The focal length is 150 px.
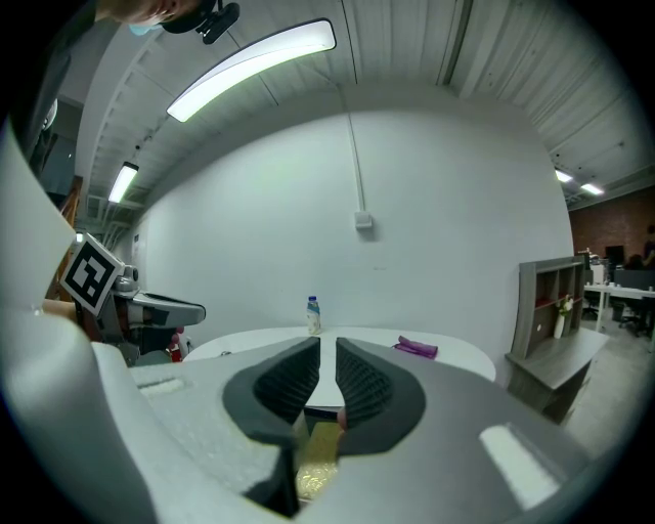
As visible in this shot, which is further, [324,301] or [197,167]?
[197,167]

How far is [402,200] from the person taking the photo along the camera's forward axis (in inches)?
30.93

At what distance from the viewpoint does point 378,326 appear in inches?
31.56

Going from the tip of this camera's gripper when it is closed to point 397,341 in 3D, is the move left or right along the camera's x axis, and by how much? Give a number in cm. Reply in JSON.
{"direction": "right", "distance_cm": 32.7}

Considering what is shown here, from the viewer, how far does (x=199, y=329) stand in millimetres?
1032

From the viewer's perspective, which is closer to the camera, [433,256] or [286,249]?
[433,256]

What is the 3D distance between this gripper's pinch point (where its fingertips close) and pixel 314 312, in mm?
704

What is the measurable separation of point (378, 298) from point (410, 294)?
0.181m

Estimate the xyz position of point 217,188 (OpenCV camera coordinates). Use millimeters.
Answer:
(-878, -575, 1020)

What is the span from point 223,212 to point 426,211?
1.354m

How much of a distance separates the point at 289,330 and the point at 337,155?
3.671 feet

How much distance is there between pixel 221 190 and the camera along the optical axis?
3.321ft

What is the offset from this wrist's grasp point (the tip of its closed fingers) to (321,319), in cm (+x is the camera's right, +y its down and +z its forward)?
(-2.5, 29.7, 77.0)

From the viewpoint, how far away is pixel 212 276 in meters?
1.031

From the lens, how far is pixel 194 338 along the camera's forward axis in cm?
102.9

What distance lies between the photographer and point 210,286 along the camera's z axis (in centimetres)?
103.6

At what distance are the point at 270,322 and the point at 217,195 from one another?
1.046m

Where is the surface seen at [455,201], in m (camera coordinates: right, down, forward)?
(0.743, -0.344, 0.709)

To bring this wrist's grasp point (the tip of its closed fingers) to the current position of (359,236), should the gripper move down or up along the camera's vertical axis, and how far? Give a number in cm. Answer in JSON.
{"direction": "up", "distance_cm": 18.4}

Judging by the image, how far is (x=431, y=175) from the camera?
2.438 feet

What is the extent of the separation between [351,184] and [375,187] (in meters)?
0.139

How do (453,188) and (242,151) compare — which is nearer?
(453,188)

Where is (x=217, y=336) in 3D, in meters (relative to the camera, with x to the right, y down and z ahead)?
(-0.875, 0.604, 1.009)

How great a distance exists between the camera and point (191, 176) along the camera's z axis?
1.071 metres

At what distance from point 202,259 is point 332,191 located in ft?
3.667
